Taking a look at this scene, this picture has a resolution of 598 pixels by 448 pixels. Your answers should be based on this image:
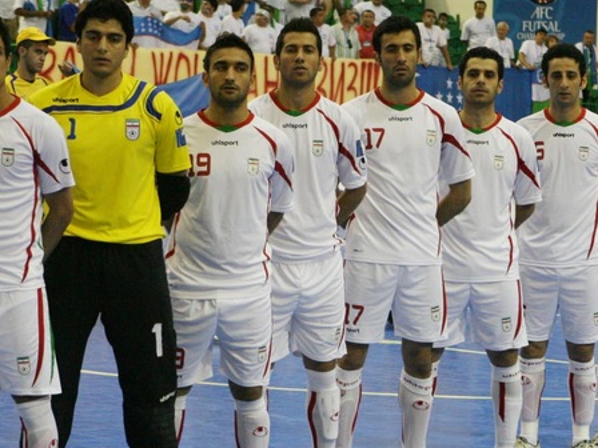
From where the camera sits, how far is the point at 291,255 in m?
8.10

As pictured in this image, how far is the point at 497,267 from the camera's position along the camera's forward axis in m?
9.06

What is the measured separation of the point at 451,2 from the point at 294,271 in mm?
31276

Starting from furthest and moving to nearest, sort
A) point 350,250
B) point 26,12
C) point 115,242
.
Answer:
point 26,12, point 350,250, point 115,242

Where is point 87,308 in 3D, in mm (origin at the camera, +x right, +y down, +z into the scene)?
(-1039, 417, 7459)

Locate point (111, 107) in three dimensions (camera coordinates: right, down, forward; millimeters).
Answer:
(-915, -570, 7421)

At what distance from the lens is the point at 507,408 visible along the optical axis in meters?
9.20

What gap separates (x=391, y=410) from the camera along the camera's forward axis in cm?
1136

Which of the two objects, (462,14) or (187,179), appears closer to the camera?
(187,179)

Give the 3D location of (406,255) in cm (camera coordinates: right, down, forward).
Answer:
(61, 18, 859)

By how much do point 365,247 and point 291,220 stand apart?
27.1 inches

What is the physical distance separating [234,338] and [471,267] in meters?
1.92

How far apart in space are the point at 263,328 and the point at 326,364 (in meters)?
0.62

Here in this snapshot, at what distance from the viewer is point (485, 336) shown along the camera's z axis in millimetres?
9126

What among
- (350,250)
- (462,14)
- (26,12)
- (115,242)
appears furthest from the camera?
(462,14)

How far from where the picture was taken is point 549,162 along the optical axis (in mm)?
9593

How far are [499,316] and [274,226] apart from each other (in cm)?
178

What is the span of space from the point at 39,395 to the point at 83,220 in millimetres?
876

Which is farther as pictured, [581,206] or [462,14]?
[462,14]

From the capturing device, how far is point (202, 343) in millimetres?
7777

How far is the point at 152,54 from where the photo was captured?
25.5m

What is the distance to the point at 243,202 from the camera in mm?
7717

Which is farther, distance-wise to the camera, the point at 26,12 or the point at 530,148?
the point at 26,12
